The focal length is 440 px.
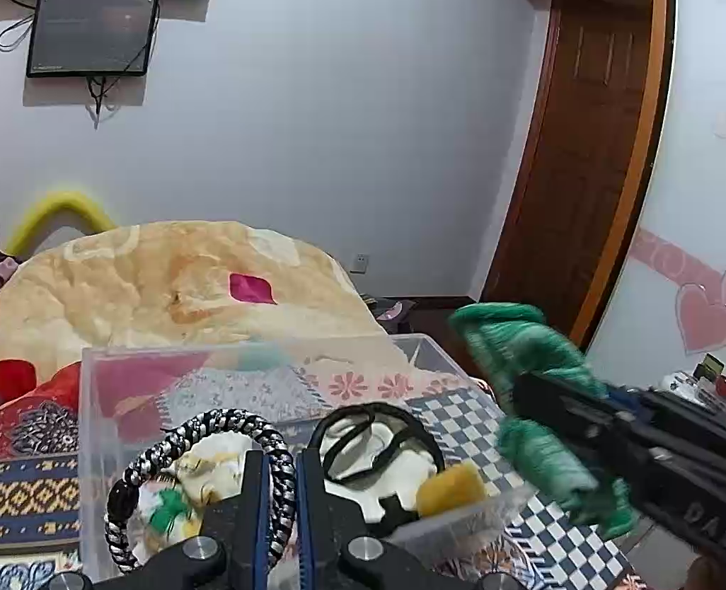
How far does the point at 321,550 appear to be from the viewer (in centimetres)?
7.7

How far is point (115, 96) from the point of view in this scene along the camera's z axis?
1.17 metres

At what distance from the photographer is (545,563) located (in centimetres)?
25.5

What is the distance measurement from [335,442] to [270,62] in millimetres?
1514

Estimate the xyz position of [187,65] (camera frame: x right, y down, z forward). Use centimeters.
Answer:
(-55.2, -81.1, 126.0)

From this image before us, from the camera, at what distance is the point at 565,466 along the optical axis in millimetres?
144

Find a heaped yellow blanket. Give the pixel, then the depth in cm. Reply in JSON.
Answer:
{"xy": [157, 279], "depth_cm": 70.3}

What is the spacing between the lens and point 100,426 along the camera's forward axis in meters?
0.22

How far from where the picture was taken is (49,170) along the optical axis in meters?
1.13

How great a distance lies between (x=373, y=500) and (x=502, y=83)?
91.79 inches

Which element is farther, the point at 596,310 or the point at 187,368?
the point at 596,310

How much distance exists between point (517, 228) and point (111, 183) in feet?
6.58

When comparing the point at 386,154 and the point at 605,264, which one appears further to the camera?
the point at 386,154

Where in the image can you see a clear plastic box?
[100, 435]

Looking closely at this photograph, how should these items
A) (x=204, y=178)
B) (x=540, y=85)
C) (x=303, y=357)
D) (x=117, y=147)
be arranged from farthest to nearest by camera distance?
(x=540, y=85), (x=204, y=178), (x=117, y=147), (x=303, y=357)

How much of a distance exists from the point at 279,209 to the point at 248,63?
602 mm

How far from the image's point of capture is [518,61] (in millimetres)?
2060

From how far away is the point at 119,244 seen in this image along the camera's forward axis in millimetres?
712

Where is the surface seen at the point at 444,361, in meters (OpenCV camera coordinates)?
(0.063, 0.050, 0.329)
